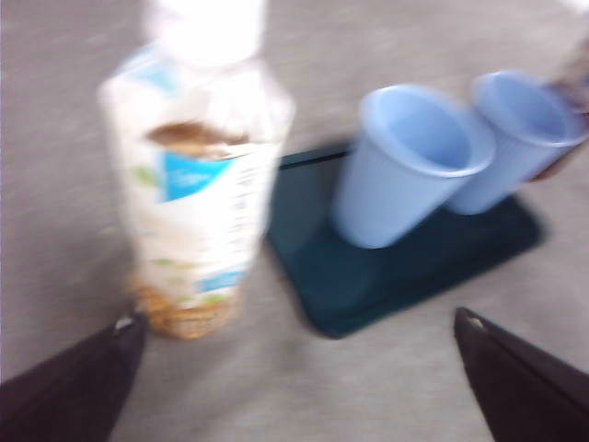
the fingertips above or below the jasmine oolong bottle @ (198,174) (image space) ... below
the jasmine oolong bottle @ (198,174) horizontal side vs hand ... left
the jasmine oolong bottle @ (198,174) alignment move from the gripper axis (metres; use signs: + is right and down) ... (-0.03, -0.04)
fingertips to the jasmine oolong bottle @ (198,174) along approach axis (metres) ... 0.03
